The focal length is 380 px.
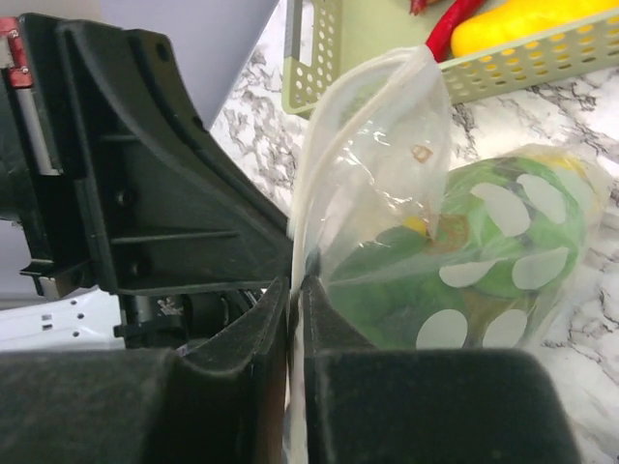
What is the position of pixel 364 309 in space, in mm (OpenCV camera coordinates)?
(22, 31, 158)

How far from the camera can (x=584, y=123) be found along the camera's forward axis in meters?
0.29

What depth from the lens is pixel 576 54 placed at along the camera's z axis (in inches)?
10.46

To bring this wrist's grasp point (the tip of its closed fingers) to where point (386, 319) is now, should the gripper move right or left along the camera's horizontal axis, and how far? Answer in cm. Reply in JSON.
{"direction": "right", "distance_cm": 3.8}

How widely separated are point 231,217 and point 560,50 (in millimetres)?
263

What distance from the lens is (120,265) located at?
150mm

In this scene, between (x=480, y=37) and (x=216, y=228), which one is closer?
(x=216, y=228)

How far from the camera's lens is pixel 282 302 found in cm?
12.0

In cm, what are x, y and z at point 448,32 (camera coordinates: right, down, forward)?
(12.3, -18.3, 34.1)

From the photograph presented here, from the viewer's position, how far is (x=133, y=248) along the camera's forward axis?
15.6 cm

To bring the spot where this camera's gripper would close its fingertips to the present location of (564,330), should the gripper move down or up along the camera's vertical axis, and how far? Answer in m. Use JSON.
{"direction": "down", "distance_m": 0.053}

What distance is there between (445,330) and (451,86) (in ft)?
0.74

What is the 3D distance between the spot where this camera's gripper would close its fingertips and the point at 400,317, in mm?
50

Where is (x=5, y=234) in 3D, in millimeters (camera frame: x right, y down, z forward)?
(-473, 0, 579)

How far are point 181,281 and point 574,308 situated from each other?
28.1 cm

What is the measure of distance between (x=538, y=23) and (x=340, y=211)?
238 millimetres

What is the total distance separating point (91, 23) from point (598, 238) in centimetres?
33.0

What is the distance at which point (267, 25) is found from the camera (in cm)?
54.9

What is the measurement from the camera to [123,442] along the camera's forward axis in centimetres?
3.5

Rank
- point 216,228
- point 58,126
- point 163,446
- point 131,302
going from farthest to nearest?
1. point 131,302
2. point 216,228
3. point 58,126
4. point 163,446

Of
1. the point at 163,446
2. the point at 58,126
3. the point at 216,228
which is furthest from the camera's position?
the point at 216,228

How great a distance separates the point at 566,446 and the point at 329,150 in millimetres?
119

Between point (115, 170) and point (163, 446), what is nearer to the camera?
point (163, 446)

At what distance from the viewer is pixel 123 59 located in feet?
0.44

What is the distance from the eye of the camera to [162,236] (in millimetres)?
150

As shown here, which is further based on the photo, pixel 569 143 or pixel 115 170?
pixel 569 143

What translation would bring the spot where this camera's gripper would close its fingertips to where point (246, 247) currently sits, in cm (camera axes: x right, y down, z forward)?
(-2.0, -1.4, 0.4)
